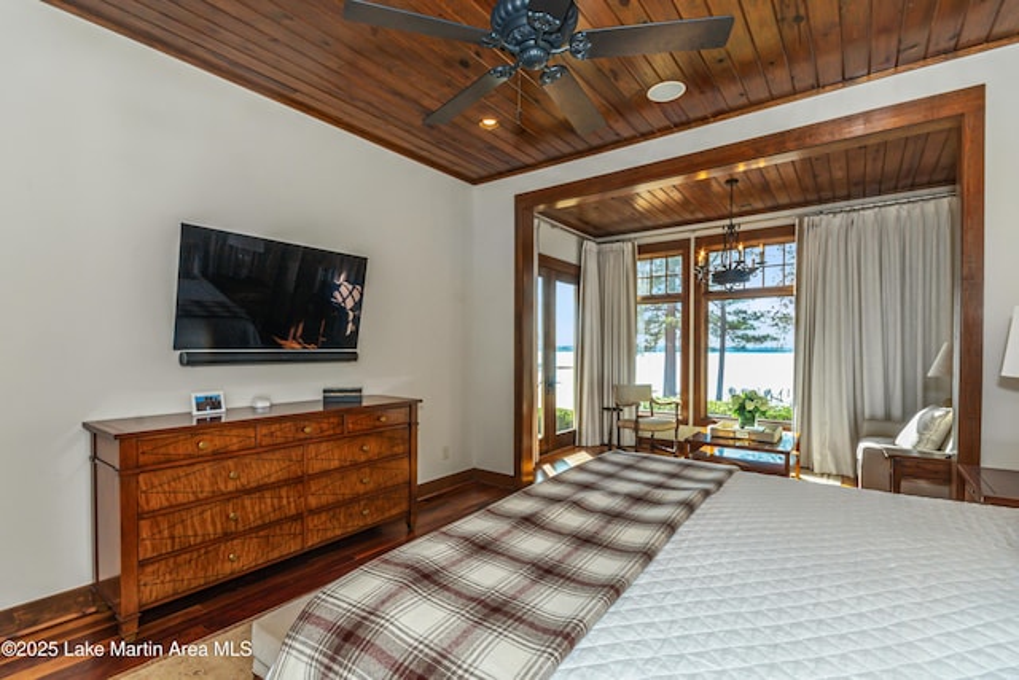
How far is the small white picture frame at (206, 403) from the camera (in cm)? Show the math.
Opposite edges: (191, 403), (225, 403)
Physical span ≈ 17.9 cm
Span in pixels = 225 - 191 = 34 px
Focal length ≈ 470 px
Distance = focal length × physical span / span in pixels = 470 × 17.9 / 34 = 247.4 cm
